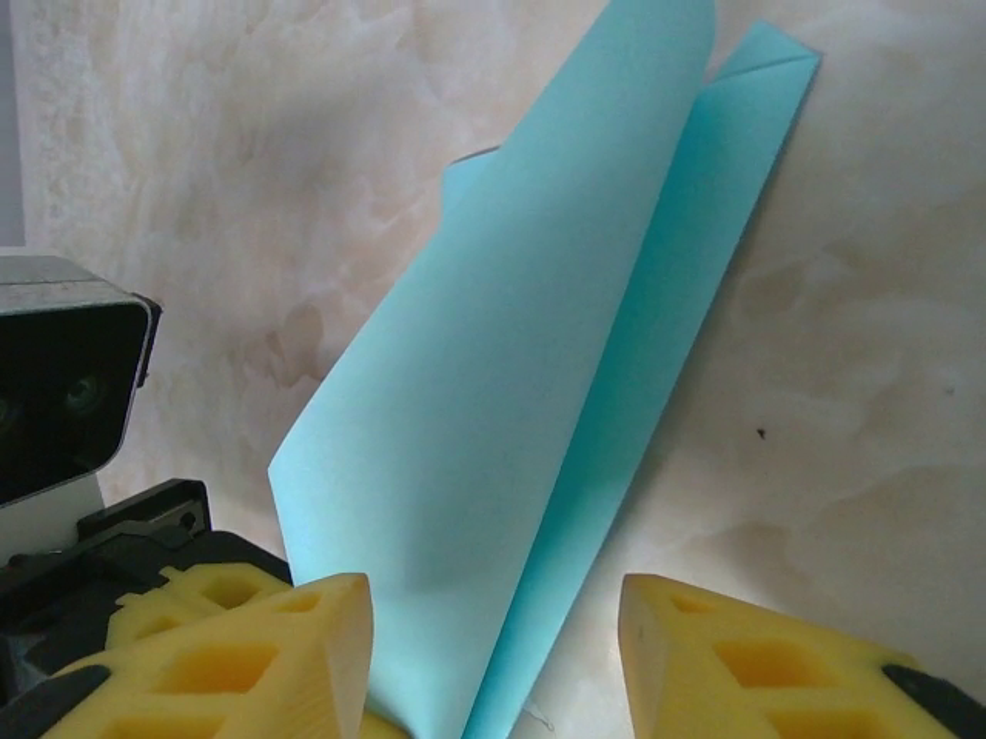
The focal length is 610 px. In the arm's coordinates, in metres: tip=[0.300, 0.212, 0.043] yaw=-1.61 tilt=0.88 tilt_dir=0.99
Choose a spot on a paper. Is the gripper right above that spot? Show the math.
Paper: at (419, 511)
Where the gripper would land: (607, 560)
Error right in the picture ≈ -0.016 m
Error up in the picture ≈ 0.012 m
Picture right, in the arm's axes = (cos(yaw), sin(yaw)) = (cos(-1.61), sin(-1.61)) = (-0.039, -0.999)
Picture up, in the arm's axes = (-sin(yaw), cos(yaw)) = (0.999, -0.039)
Move = error right × picture right + error up × picture up = -0.016 × (-0.039, -0.999) + 0.012 × (0.999, -0.039) = (0.013, 0.016) m
Goal = tip + move = (0.300, 0.212) + (0.013, 0.016) = (0.313, 0.228) m
Length of the move = √(0.013² + 0.016²) = 0.021 m
Lined up (within 0.02 m)? 0.021 ≥ 0.02, so no
